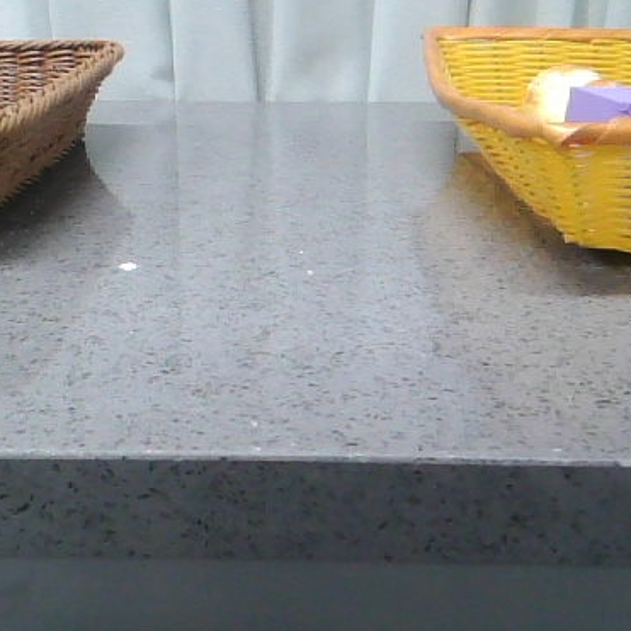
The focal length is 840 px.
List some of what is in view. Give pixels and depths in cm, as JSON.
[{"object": "round bread roll", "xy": [548, 94], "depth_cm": 58.7}, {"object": "white curtain", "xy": [193, 16], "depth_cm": 79.8}]
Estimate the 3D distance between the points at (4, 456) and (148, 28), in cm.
65.4
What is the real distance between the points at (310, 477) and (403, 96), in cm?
65.2
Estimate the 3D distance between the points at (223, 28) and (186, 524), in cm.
64.9
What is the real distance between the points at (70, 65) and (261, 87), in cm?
23.2
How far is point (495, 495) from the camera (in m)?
0.253
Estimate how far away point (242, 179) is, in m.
0.861
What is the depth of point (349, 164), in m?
0.871
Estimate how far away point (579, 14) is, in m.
0.824
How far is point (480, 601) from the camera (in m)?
0.295
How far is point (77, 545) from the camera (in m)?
0.264
